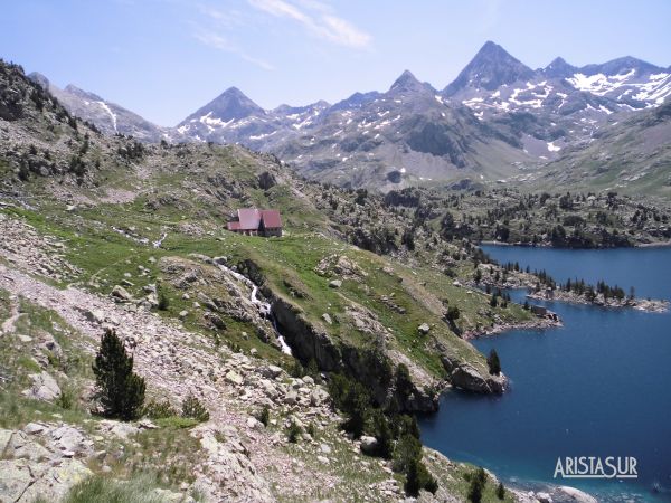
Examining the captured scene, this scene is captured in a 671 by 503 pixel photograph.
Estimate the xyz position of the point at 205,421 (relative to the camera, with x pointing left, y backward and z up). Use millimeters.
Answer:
(6643, -24891, -8696)

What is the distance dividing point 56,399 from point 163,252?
43333mm

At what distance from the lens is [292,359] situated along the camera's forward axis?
192 feet

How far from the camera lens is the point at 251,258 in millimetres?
74000

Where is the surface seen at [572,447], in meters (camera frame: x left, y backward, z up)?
(-29.01, -59.88, -24.07)

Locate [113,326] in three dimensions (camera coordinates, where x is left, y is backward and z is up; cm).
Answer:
(1655, -3641, -563)

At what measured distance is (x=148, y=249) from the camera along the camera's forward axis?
211ft

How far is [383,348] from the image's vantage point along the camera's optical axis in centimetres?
6888

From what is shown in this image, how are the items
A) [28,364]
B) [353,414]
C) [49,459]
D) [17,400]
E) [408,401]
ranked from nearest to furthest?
1. [49,459]
2. [17,400]
3. [28,364]
4. [353,414]
5. [408,401]

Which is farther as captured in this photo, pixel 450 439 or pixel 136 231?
pixel 136 231

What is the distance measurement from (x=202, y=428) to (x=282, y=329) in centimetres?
4314

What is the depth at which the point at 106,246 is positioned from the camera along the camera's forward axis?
199ft

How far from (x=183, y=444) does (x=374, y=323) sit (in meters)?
53.5

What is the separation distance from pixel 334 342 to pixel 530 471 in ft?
89.9

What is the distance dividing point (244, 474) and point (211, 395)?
37.9 ft

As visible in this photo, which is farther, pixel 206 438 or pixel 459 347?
pixel 459 347

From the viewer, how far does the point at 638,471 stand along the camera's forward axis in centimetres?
5441

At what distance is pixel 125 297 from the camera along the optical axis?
46.5 m

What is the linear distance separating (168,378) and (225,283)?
2959cm

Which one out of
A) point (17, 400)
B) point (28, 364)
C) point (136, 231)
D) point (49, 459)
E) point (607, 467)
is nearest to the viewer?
point (49, 459)

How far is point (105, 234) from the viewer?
70812 millimetres

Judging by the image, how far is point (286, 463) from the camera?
28.0 metres

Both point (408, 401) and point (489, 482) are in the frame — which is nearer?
point (489, 482)
